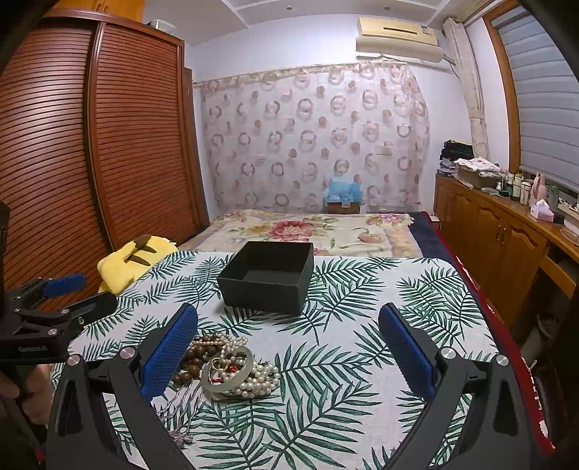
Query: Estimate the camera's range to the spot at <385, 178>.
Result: 1.96 meters
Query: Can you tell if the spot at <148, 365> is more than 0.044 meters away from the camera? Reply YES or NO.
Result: YES
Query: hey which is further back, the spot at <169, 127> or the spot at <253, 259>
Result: the spot at <169, 127>
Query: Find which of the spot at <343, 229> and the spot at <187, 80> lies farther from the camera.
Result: the spot at <187, 80>
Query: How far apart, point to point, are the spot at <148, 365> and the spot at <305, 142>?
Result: 2.22 meters
